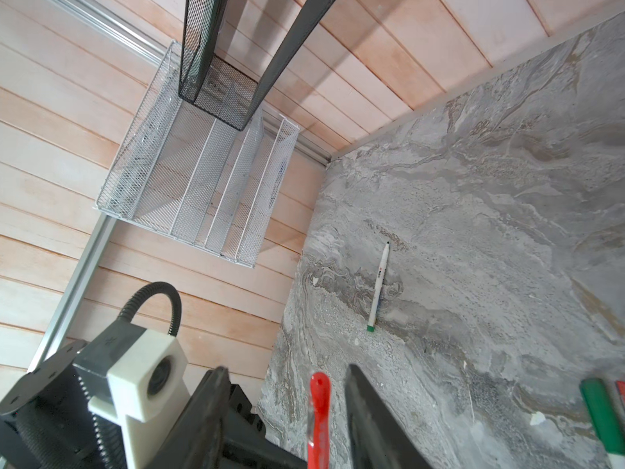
Input: closer one? the spot at (273, 220) / the uncapped white pen at (378, 284)
Answer in a sentence.
Output: Comparing the spot at (273, 220) with the uncapped white pen at (378, 284), the nearer to the camera is the uncapped white pen at (378, 284).
Input: Quick one: the spot at (31, 133) nearer the lens than the spot at (469, 432)? Write 1 for yes and 0 for no.
Output: 0
Input: Estimate the distance from the camera to the spot at (226, 327). Answer in a sentence.
Output: The spot at (226, 327) lies at roughly 63.4 cm from the camera.
